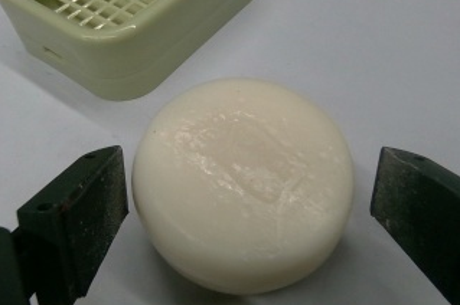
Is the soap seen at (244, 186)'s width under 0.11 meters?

Yes.

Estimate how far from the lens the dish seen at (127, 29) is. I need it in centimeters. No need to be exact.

12 centimeters.

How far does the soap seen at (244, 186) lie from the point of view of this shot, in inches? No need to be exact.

3 inches.

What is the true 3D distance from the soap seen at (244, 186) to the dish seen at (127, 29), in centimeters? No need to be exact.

8 centimeters.

